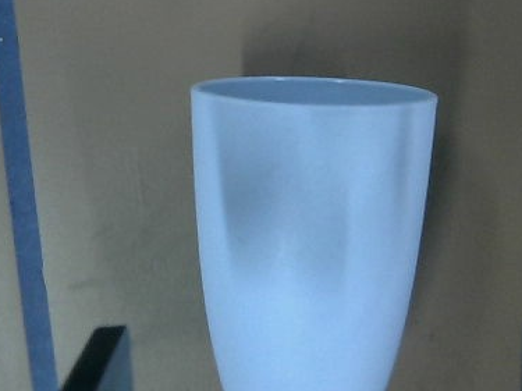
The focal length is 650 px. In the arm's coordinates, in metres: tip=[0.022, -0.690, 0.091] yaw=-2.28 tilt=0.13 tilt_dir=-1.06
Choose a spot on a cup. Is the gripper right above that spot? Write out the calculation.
Cup: at (313, 241)
Where the gripper would land: (312, 306)
Offset right in the image ~ 0.001 m
Offset up in the image ~ 0.019 m
Image right, in the arm's axes = (cos(yaw), sin(yaw)) = (cos(-2.28), sin(-2.28)) = (-0.651, -0.759)
Image up, in the arm's axes = (-sin(yaw), cos(yaw)) = (0.759, -0.651)
Move = offset right * image right + offset up * image up = 0.001 * (-0.651, -0.759) + 0.019 * (0.759, -0.651) = (0.014, -0.013) m
Goal = tip + move = (0.022, -0.690) + (0.014, -0.013) = (0.036, -0.703) m
Length of the move = sqrt(0.014**2 + (-0.013)**2) = 0.019 m
Lined up (within 0.02 m)? 0.019 < 0.02, so yes
